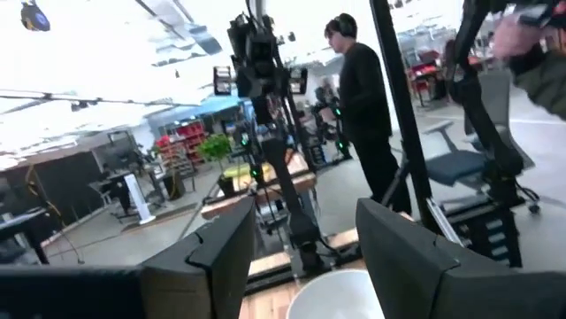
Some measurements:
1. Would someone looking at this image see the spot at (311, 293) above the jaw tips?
No.
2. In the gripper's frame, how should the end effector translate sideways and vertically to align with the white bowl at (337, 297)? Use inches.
Right 3 in; down 12 in.
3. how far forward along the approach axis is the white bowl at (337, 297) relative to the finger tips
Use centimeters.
25 cm.
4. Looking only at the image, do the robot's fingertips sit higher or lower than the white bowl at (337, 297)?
Higher.
